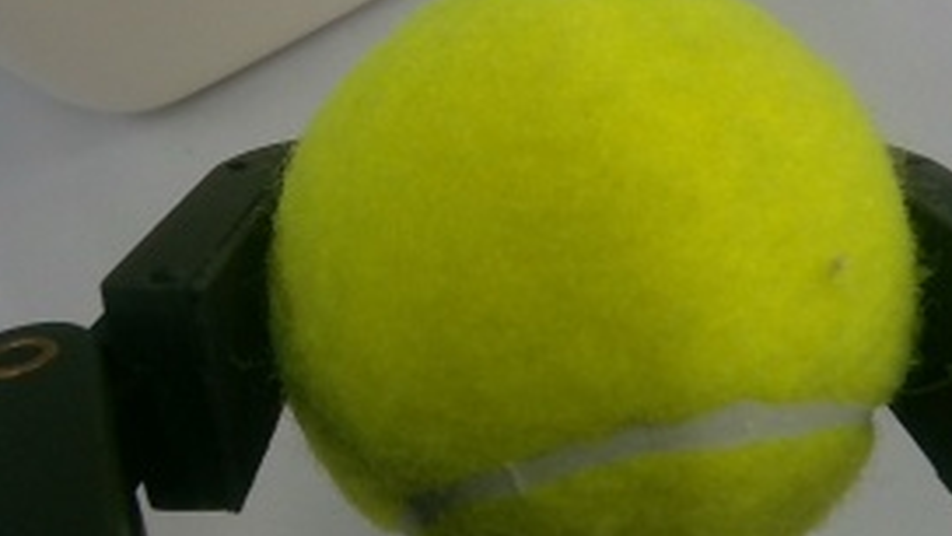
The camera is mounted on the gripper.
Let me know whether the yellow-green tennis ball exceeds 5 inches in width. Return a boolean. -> false
